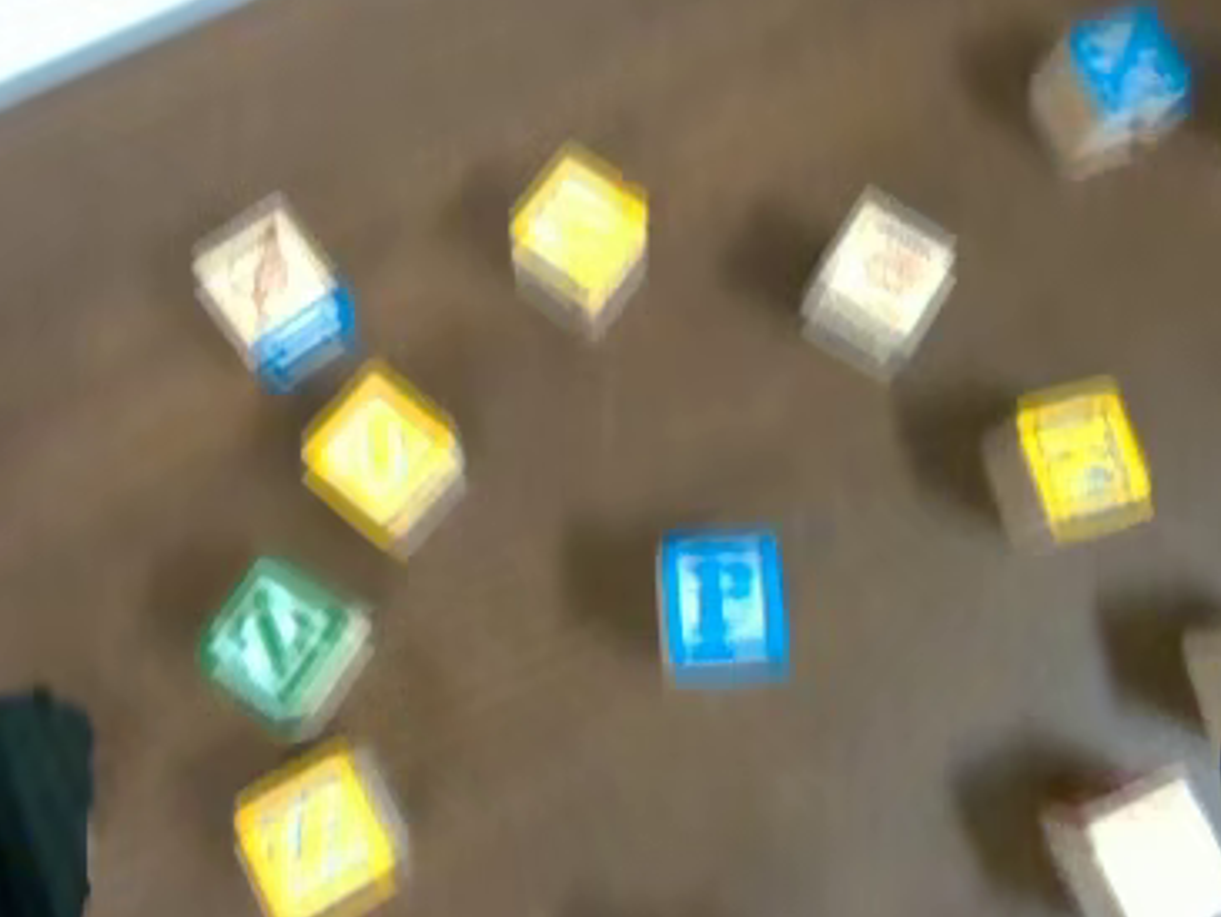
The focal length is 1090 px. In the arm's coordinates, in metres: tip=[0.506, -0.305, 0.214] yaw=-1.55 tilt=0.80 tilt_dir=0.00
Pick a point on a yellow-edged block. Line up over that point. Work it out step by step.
Yellow-edged block: pixel (322, 841)
Where the gripper would land: (601, 745)
Offset right in the image ~ -0.070 m
Offset up in the image ~ -0.024 m
Image right, in the arm's axes = (cos(yaw), sin(yaw)) = (cos(-1.55), sin(-1.55)) = (0.021, -1.000)
Image up, in the arm's axes = (-sin(yaw), cos(yaw)) = (1.000, 0.021)
Move = offset right * image right + offset up * image up = -0.070 * (0.021, -1.000) + (-0.024) * (1.000, 0.021) = (-0.025, 0.069) m
Target = tip + move = (0.506, -0.305) + (-0.025, 0.069) = (0.481, -0.236) m
Length of the move = sqrt((-0.025)**2 + 0.069**2) = 0.073 m
Already lined up (within 0.02 m)? 0.073 >= 0.02, so no
